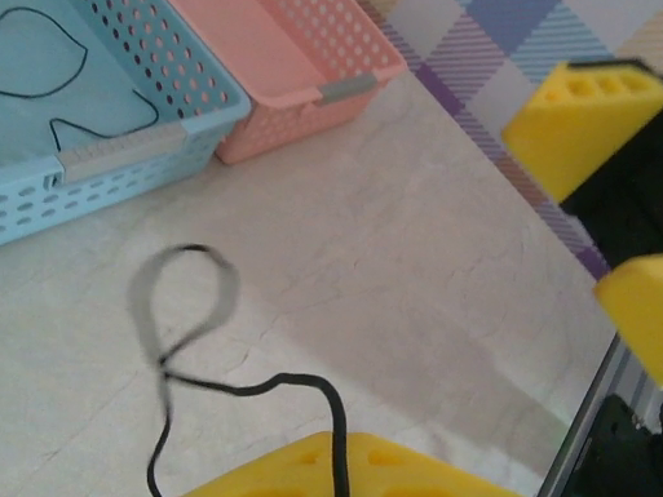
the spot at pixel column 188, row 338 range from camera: 33.7cm
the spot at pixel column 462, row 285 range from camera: 49.8cm
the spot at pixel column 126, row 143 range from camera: 29.1cm
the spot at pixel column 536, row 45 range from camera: 63.9cm
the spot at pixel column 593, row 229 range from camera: 22.0cm
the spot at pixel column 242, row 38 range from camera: 53.1cm
